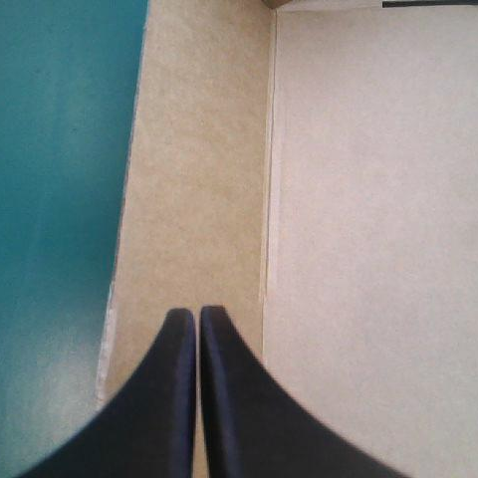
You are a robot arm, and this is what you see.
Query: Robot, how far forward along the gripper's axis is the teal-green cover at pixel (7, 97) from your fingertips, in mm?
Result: About 224 mm along the axis.
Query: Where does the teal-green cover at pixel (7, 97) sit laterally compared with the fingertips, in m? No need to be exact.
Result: 0.12 m left, roughly.
